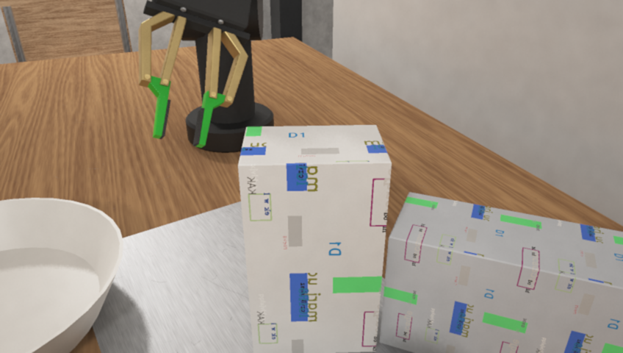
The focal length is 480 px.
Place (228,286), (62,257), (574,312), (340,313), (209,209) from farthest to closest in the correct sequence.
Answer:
(209,209) → (62,257) → (228,286) → (340,313) → (574,312)

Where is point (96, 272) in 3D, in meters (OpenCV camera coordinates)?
(-0.197, 0.088, 0.444)

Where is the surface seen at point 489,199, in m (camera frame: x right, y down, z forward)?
(0.210, 0.027, 0.571)

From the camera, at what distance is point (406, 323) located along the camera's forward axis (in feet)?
1.171

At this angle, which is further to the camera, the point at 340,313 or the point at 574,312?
the point at 340,313

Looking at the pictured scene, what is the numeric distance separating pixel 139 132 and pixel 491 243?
1.925ft

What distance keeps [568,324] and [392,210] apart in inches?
10.20

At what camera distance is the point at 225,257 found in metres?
0.471

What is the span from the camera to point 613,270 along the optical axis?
29.7cm

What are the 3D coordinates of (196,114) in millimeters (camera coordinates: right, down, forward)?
(-171, -93, 722)

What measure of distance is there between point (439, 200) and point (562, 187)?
469 mm

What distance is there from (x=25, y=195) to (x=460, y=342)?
51.6 cm

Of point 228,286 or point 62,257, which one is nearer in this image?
point 228,286

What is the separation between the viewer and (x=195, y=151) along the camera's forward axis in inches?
27.20

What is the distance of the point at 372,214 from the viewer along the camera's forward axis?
0.309 metres

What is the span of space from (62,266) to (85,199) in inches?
5.39

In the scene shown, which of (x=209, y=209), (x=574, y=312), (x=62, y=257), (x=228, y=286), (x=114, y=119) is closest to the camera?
(x=574, y=312)

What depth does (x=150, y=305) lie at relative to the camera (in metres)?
0.413

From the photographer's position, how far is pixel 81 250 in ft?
1.527

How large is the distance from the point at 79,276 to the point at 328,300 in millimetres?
243

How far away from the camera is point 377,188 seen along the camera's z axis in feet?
0.985

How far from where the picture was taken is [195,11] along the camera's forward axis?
0.426 m
